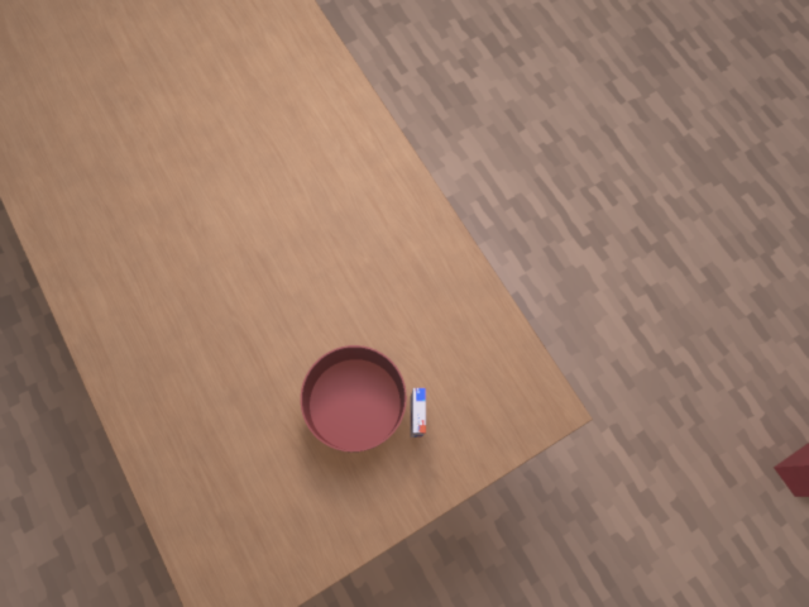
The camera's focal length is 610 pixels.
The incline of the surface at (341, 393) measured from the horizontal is 0 deg.
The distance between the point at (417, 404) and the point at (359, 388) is 0.155 metres.
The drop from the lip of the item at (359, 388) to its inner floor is 0.089 metres.
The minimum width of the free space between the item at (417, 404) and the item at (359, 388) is 0.011 metres.
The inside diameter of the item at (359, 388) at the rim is 0.187 metres.
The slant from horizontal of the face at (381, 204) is 0 deg.
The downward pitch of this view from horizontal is 73 deg.
